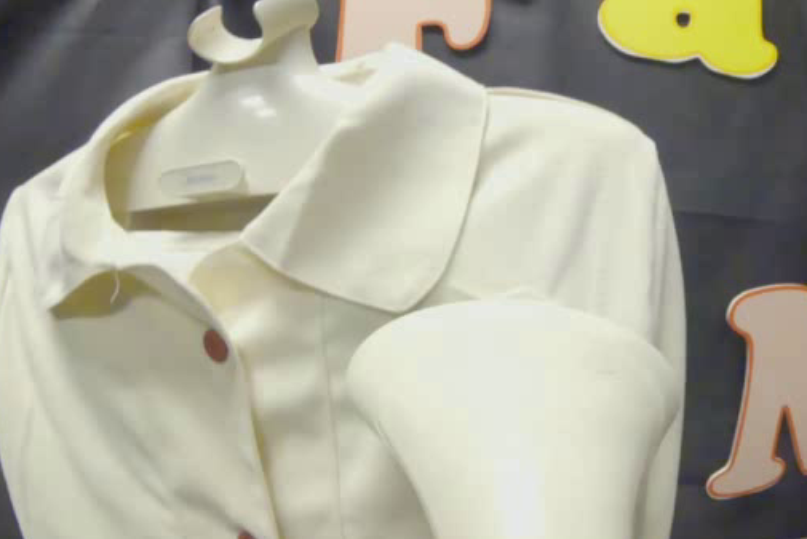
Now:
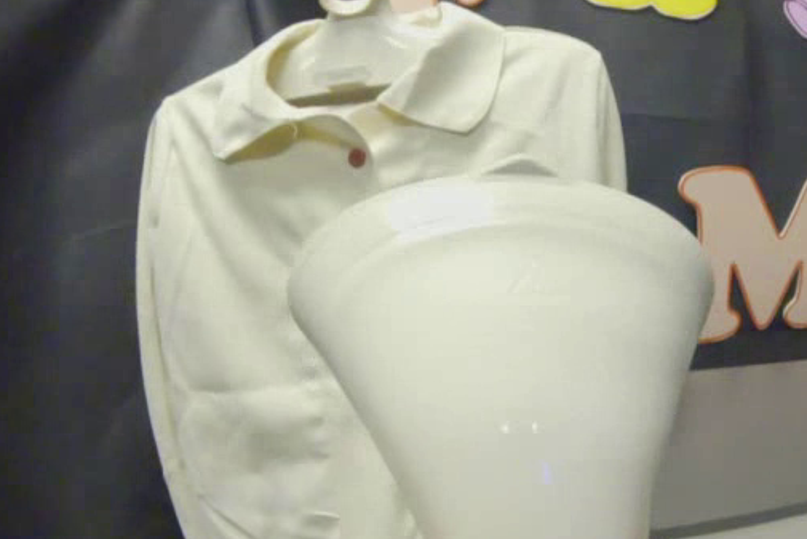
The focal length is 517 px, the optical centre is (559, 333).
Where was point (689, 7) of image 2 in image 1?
[745, 62]
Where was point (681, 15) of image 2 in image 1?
[735, 72]
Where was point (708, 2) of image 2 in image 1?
[768, 56]
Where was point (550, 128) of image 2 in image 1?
[564, 298]
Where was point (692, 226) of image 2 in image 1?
[739, 357]
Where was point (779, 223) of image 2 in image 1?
out of view
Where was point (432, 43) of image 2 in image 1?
[345, 120]
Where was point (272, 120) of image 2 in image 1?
[87, 264]
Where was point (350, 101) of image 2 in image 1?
[214, 229]
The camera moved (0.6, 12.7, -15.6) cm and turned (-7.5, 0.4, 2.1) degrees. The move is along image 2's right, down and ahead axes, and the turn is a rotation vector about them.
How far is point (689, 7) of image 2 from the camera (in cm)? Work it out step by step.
Same point in image 1: (745, 62)
Lens distortion: too large to triangulate
Estimated depth ≈ 60.4 cm
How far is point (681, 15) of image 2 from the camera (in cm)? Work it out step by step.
Same point in image 1: (735, 72)
Lens distortion: too large to triangulate
Estimated depth ≈ 60.9 cm
